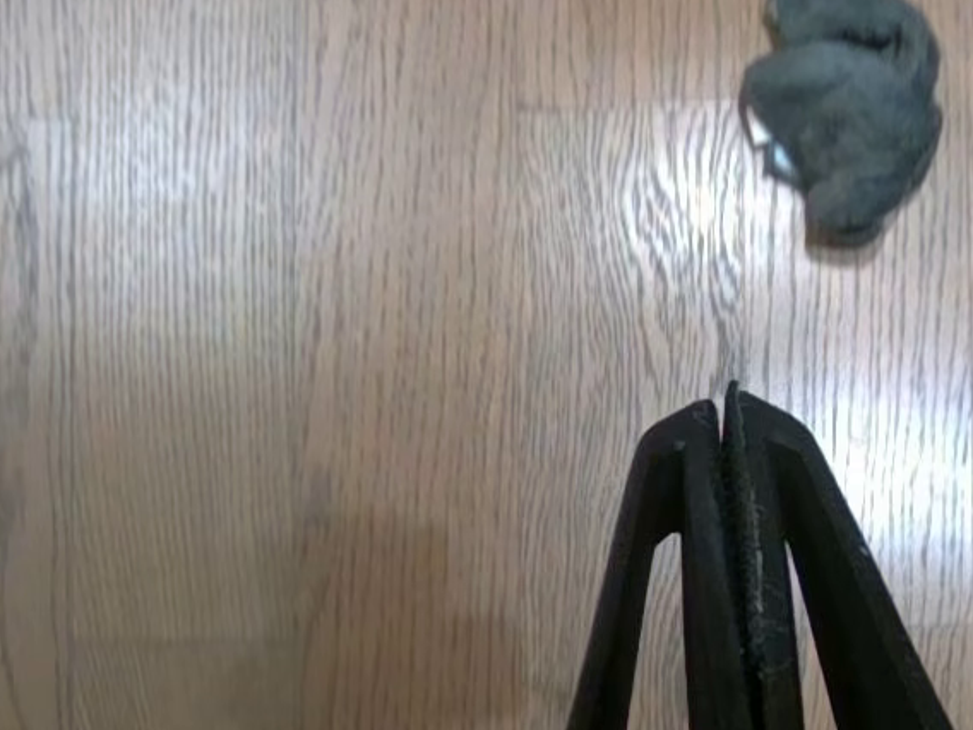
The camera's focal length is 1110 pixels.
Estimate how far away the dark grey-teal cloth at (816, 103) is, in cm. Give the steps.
Real size ≈ 11.2 cm
Endpoints: (742, 83), (938, 138)
Apparent size = √((938 − 742)² + (138 − 83)²) = 204 px
Depth = focal length × real size ÷ apparent size = 1110 × 11.2 ÷ 204 = 60.9 cm
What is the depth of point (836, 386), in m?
0.621
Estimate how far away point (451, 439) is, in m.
0.623
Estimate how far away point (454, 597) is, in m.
0.619
